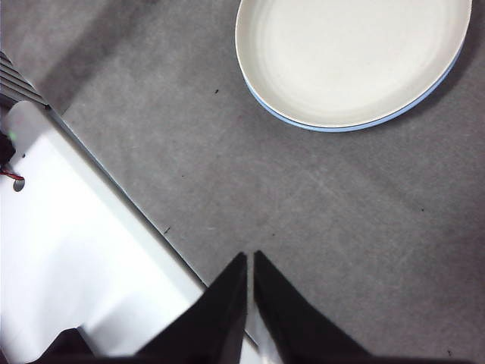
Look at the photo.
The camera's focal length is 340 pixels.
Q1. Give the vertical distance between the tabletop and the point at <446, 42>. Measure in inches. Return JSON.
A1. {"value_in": 0.9}

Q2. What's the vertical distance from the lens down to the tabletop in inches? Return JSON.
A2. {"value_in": 12.2}

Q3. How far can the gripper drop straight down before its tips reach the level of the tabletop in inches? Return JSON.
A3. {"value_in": 7.5}

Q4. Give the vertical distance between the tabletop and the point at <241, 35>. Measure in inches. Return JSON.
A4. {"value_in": 1.1}

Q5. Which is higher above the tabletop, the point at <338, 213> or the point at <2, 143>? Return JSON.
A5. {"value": "point at <2, 143>"}

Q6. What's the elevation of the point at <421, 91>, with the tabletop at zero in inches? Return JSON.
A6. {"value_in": 1.1}

